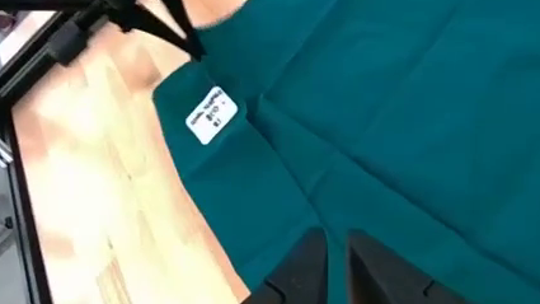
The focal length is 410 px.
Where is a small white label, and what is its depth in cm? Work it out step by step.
Location: (214, 113)
Endpoints: (194, 133), (228, 97)
Span in the image = sqrt((228 - 194)^2 + (133 - 97)^2) = 50 px
True span ≈ 5.0 cm
Distance from the camera = focal length * true span / span in the image = 410 * 5.0 / 50 = 41.0 cm
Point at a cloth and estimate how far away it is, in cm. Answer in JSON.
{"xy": [468, 85], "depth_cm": 31.0}
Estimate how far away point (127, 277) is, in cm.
39.3
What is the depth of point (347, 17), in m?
0.387
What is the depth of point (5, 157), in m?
0.560
